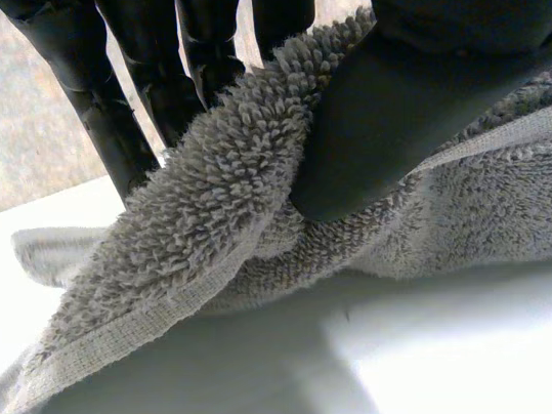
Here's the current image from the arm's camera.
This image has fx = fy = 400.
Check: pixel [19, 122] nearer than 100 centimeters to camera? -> Yes.
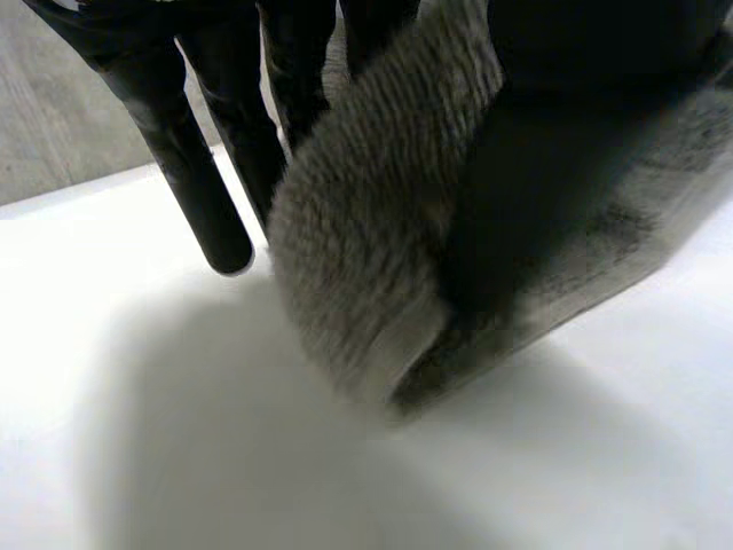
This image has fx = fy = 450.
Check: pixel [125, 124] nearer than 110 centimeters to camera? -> Yes.
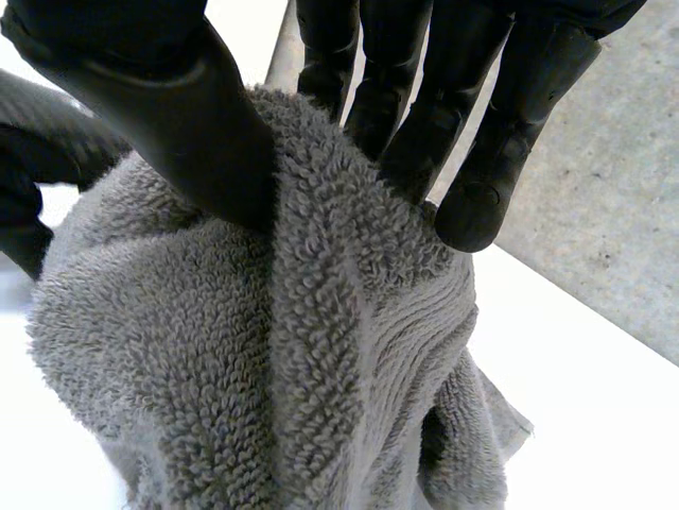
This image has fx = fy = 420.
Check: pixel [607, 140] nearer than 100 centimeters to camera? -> Yes.
